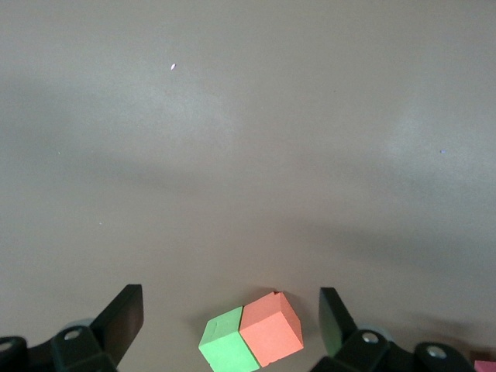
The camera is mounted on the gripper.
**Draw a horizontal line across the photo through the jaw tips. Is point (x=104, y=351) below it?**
yes

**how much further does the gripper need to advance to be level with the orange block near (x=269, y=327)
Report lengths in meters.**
0.202 meters

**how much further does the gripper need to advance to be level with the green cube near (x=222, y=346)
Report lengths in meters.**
0.210 meters

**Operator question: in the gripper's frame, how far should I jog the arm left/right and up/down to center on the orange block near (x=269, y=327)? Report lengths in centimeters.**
right by 3.4 centimeters; down by 13.0 centimeters

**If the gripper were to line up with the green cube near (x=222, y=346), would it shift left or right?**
left

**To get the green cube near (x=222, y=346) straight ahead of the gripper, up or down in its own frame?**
down

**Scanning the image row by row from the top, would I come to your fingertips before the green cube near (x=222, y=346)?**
yes

